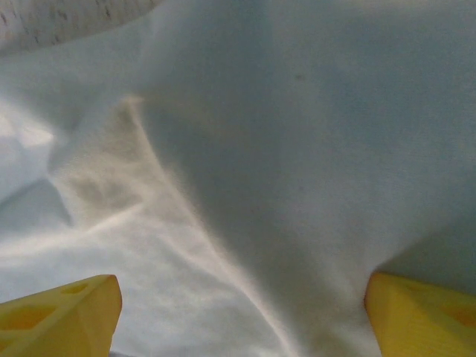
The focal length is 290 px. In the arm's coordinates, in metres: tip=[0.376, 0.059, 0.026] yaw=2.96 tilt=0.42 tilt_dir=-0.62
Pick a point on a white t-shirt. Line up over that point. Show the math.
White t-shirt: at (297, 149)
Spot straight below the gripper: (258, 266)
Error right in the image: about 0.012 m
Error up in the image: about 0.044 m
Image right, in the arm's axes = (cos(yaw), sin(yaw)) = (cos(2.96), sin(2.96)) = (-0.984, 0.181)
Image up, in the arm's axes = (-sin(yaw), cos(yaw)) = (-0.181, -0.984)
Move = error right * image right + error up * image up = 0.012 * (-0.984, 0.181) + 0.044 * (-0.181, -0.984) = (-0.020, -0.041) m
Goal = tip + move = (0.376, 0.059) + (-0.020, -0.041) = (0.356, 0.018) m
Distance to move = sqrt((-0.020)^2 + (-0.041)^2) = 0.046 m
Lined up already (within 0.02 m)? 0.046 >= 0.02, so no
